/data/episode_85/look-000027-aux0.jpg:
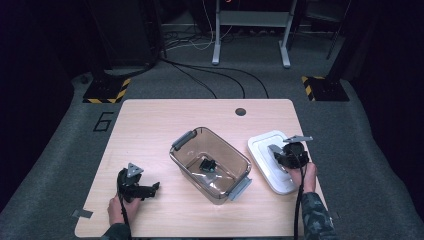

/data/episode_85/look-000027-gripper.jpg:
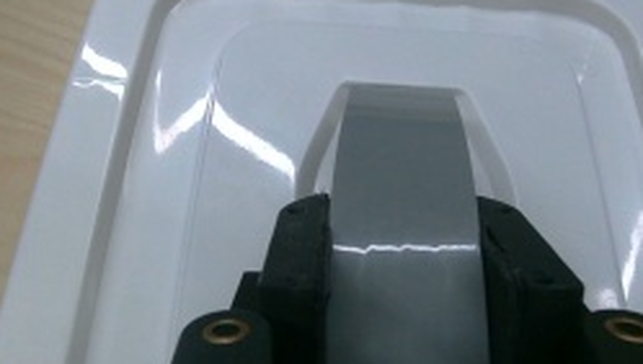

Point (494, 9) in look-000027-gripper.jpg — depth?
0.180 m or so.
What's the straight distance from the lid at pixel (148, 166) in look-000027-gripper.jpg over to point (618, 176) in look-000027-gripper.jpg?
approx 0.131 m
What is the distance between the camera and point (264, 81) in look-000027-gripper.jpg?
Somewhere near 0.165 m.
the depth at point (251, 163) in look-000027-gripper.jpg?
Approximately 0.151 m.
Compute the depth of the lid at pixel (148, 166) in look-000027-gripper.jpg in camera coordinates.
0.150 m or so.
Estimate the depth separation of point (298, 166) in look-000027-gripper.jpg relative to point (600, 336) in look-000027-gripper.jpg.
That's about 0.085 m.
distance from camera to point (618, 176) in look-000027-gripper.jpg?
Roughly 0.158 m.
